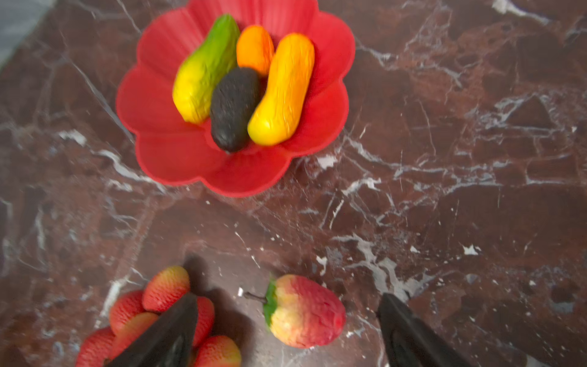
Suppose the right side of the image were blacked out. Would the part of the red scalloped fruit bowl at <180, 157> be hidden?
no
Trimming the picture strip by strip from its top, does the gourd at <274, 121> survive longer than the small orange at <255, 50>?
yes
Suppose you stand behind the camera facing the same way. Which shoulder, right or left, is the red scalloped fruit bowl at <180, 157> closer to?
left
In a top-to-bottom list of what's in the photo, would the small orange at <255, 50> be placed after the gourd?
no
